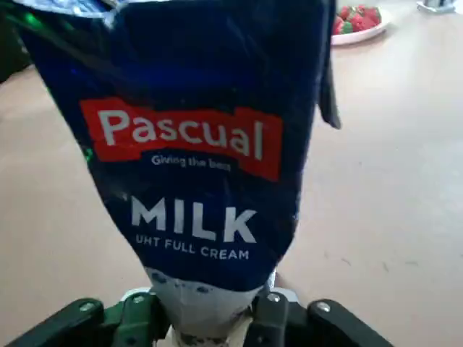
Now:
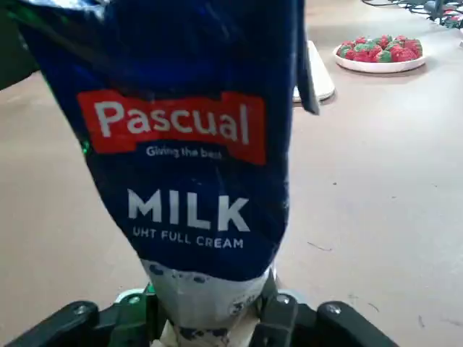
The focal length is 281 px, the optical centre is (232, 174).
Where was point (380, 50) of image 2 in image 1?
[342, 22]
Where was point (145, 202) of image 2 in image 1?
moved
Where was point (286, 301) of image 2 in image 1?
on the gripper
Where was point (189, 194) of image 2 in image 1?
moved
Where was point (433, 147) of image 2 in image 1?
[394, 112]
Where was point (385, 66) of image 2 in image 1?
[347, 37]
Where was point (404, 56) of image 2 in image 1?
[364, 25]
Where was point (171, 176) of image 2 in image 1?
moved
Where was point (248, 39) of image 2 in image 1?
on the gripper
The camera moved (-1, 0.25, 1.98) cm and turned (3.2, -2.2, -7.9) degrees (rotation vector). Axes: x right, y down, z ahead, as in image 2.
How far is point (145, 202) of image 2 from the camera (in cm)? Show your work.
In image 1: it moved, so can't triangulate
Depth by eye ~ 8.0 cm
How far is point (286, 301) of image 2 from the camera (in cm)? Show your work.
In image 1: it moves with the camera, so can't triangulate
Depth by eye ~ 10.5 cm
